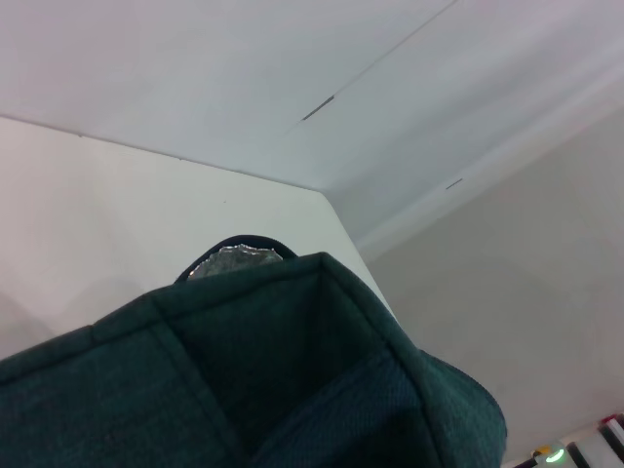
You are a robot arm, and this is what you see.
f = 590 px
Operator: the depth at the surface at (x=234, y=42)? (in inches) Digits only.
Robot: 17.6
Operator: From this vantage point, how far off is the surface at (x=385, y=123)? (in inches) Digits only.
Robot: 29.5
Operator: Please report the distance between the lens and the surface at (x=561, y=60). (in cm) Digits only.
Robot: 87.3
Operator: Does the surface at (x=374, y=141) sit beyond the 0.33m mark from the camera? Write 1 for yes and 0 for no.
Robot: 1
